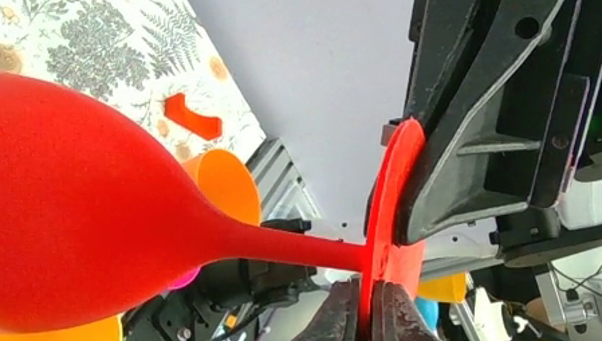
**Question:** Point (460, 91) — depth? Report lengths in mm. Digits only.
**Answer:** 172

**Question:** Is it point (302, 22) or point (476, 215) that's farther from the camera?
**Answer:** point (302, 22)

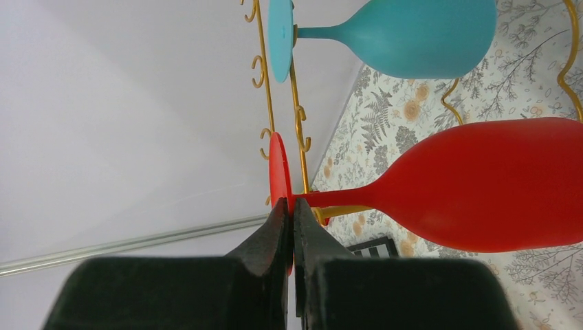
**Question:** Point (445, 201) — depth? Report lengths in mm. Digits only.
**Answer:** 148

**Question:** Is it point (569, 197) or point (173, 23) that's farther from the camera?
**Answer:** point (173, 23)

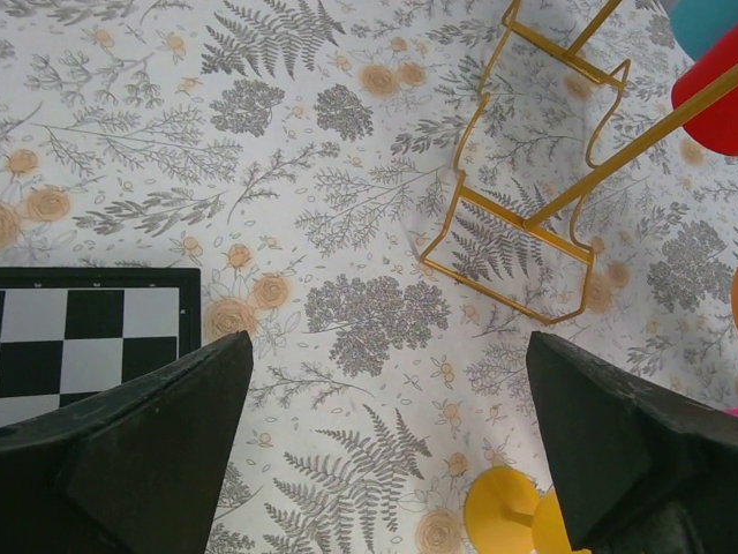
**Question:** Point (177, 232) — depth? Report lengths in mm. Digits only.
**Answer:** 406

